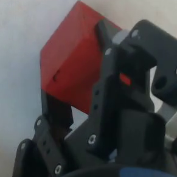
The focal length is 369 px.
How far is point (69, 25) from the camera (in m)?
0.25
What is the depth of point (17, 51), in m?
0.28
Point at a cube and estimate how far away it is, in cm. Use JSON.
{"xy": [70, 65], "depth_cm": 23.1}
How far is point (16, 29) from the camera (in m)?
0.27
